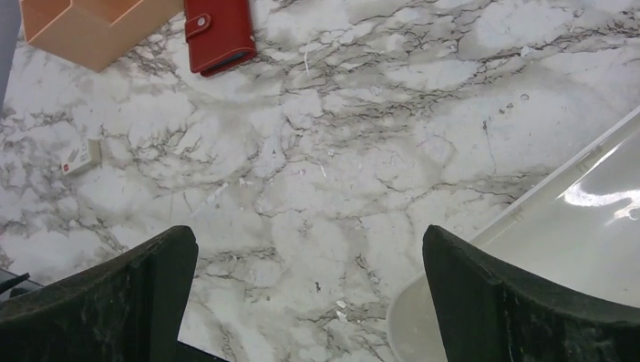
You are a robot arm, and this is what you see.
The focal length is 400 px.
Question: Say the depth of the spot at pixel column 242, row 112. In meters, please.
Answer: approximately 0.415m

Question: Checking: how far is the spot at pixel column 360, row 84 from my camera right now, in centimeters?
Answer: approximately 36.2cm

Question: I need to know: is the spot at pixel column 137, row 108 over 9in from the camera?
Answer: yes

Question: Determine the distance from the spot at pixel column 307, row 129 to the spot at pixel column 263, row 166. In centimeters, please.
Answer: approximately 5.8cm

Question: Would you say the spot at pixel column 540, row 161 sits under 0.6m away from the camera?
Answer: yes

